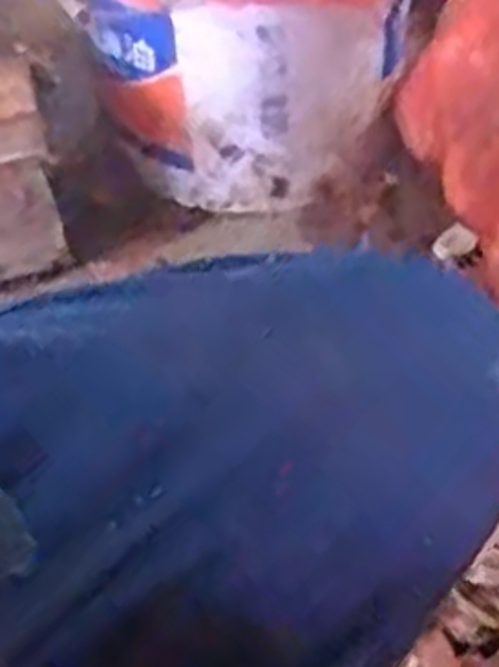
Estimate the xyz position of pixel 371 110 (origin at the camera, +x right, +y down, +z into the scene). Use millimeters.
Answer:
(96, -175, 926)

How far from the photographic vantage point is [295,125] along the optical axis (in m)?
0.89

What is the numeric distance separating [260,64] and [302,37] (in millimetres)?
36

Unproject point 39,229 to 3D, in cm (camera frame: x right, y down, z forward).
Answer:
(-14.5, -7.3, 84.9)

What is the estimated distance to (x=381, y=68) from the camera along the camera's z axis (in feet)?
2.95

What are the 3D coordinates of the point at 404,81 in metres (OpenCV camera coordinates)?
(0.118, -0.192, 0.896)

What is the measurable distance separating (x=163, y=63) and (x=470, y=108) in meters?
0.22

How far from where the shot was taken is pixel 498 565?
66.1 centimetres

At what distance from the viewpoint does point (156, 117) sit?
0.91 m

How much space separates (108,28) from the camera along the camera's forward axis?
859 millimetres

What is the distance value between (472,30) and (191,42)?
0.638 feet

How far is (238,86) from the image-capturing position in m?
0.86

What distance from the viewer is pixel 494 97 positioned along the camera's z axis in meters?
0.77

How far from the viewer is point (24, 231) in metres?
0.85

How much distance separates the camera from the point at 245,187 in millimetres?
929
